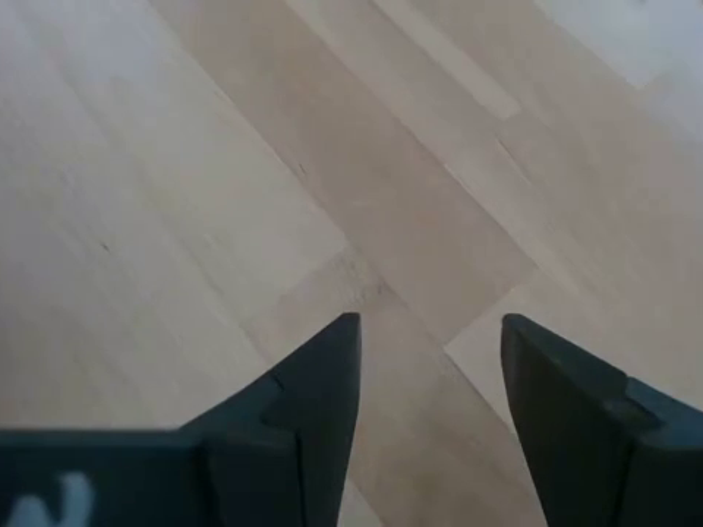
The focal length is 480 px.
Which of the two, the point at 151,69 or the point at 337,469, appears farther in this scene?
the point at 151,69

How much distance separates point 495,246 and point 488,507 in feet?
0.294

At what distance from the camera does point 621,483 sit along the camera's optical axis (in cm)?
5.7

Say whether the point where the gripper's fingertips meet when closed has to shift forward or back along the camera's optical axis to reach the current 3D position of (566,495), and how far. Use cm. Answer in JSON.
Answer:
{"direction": "back", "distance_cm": 3.5}

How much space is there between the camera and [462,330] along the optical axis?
164 millimetres

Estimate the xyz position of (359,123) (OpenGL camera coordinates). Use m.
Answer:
(0.004, 0.056, -0.191)

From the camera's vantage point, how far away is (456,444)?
0.157 meters

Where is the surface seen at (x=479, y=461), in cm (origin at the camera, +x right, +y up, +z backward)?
(4.3, -6.7, -15.4)

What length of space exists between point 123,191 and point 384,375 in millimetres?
117

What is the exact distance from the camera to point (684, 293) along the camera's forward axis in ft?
0.569

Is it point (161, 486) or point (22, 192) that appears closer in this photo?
point (161, 486)

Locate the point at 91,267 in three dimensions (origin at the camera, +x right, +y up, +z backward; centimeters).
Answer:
(-8.9, -0.1, -17.0)

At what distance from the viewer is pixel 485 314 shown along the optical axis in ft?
0.542

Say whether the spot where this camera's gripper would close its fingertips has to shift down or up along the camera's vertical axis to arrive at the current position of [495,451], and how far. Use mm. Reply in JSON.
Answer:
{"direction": "down", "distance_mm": 44}

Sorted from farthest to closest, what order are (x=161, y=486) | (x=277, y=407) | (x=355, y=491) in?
(x=355, y=491), (x=277, y=407), (x=161, y=486)

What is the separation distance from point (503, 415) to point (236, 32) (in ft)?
0.621

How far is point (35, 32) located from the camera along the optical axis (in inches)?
8.25

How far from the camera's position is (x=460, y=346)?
0.164 metres

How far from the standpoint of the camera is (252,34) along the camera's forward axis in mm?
208

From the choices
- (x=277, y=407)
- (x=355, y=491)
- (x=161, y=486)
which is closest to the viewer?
(x=161, y=486)

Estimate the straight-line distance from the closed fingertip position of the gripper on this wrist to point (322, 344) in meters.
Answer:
0.034

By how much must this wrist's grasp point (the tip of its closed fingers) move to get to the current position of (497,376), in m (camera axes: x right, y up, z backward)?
(0.032, -0.021, -0.055)

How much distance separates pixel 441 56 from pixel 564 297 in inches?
4.58

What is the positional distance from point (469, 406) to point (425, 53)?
14.8 centimetres

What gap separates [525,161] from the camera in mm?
186

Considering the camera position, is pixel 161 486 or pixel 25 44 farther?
pixel 25 44
